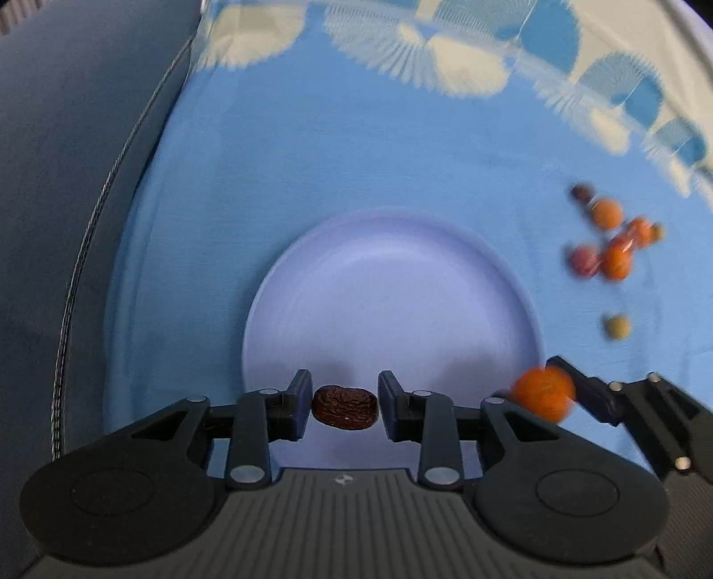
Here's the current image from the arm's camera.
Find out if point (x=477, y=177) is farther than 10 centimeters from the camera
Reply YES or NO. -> YES.
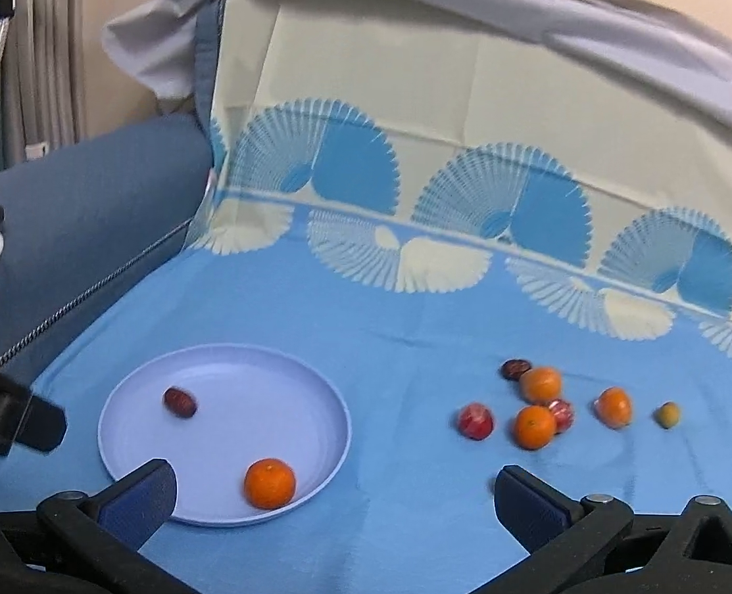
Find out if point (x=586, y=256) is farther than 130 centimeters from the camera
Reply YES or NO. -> NO.
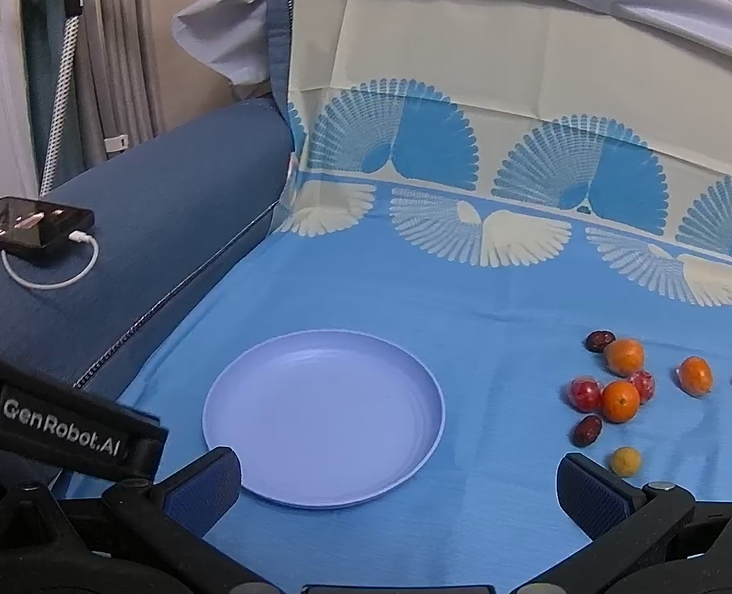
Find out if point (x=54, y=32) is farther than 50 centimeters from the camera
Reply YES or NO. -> YES.
